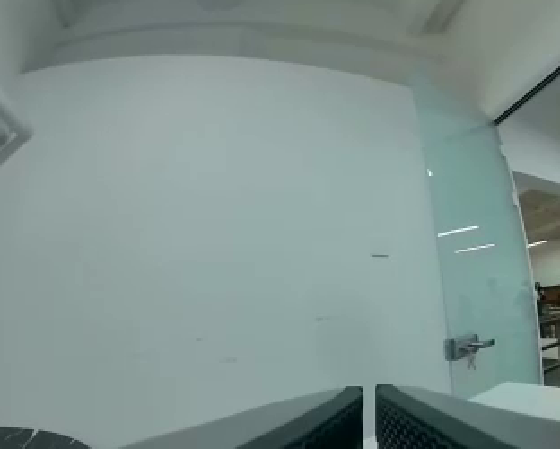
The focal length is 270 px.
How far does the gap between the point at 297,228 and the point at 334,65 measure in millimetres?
1264

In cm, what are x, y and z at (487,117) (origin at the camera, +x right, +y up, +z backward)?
(130.0, 76.9, -140.7)

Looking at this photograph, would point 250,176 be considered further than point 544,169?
No

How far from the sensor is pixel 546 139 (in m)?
1.631

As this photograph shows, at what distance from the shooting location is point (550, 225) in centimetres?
385.6

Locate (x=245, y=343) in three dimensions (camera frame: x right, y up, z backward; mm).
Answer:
(-155, -464, -1042)

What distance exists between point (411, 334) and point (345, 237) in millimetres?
545

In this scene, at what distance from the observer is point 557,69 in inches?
37.65

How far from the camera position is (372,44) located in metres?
1.809

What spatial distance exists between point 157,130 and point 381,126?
3.703ft

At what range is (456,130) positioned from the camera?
1.129 meters

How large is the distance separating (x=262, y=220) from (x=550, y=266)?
22.433 feet

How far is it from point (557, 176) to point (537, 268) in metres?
4.921

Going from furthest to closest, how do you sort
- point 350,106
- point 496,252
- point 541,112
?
point 541,112, point 350,106, point 496,252

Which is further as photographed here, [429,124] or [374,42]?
[374,42]

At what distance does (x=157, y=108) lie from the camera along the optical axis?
135.9 centimetres

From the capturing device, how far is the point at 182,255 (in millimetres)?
1145

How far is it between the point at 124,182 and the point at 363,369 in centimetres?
132.7

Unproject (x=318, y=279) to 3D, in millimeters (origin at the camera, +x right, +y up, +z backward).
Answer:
(156, -230, -1128)

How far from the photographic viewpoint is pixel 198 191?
4.034ft

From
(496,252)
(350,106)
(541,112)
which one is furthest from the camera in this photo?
(541,112)

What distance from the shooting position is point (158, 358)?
3.339ft

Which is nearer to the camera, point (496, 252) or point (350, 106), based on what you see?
point (496, 252)
